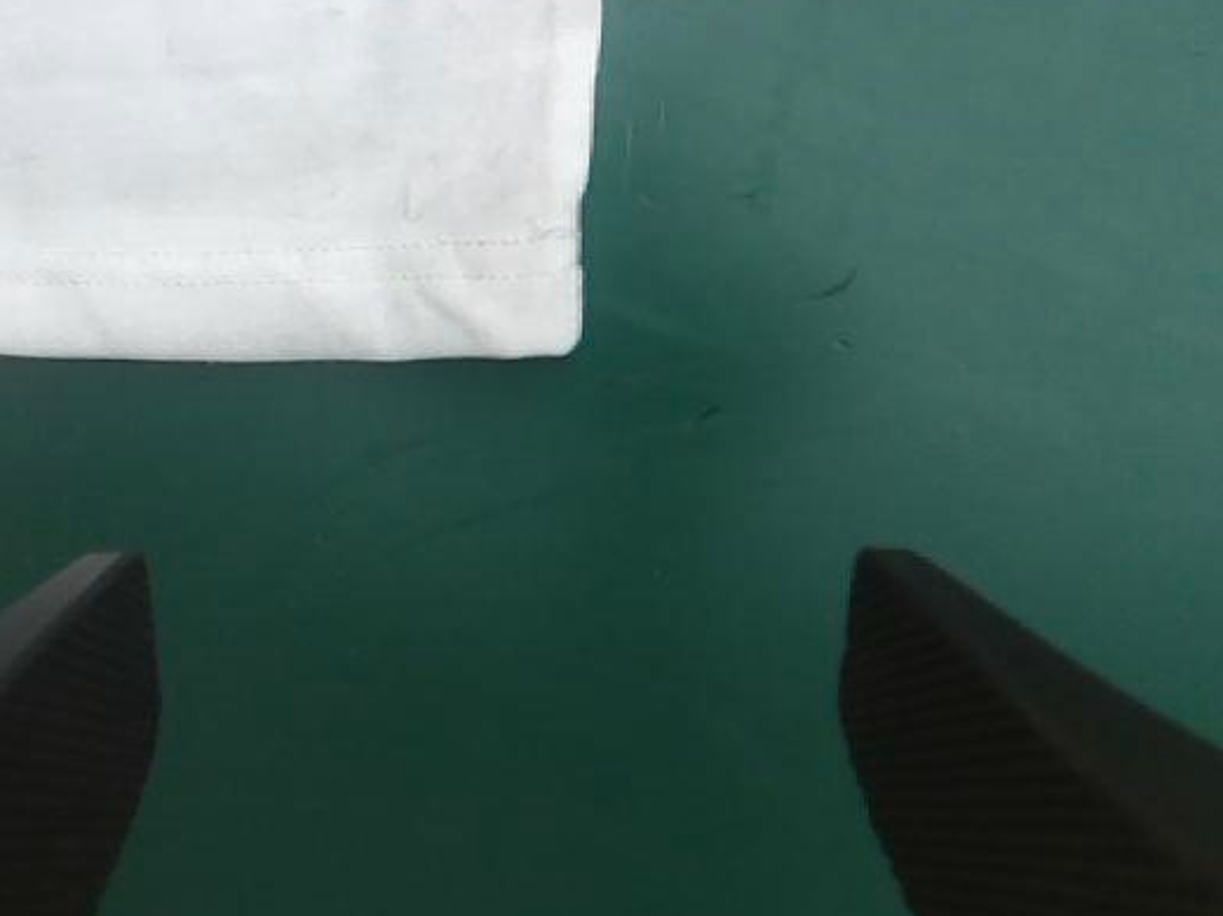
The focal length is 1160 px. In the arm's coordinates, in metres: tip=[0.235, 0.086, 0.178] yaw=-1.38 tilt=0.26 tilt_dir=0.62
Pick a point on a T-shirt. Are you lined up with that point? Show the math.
T-shirt: at (153, 52)
Where the gripper would land: (543, 432)
Gap right in the image ≈ -0.074 m
Gap up in the image ≈ 0.069 m
Image right, in the arm's axes = (cos(yaw), sin(yaw)) = (cos(-1.38), sin(-1.38)) = (0.190, -0.982)
Image up, in the arm's axes = (-sin(yaw), cos(yaw)) = (0.982, 0.190)
Move = gap right · image right + gap up · image up = -0.074 · (0.190, -0.982) + 0.069 · (0.982, 0.190) = (0.054, 0.086) m
Target = tip + move = (0.235, 0.086) + (0.054, 0.086) = (0.289, 0.172) m
Length of the move = √(0.054² + 0.086²) = 0.102 m
Lined up (within 0.02 m)? 0.102 ≥ 0.02, so no
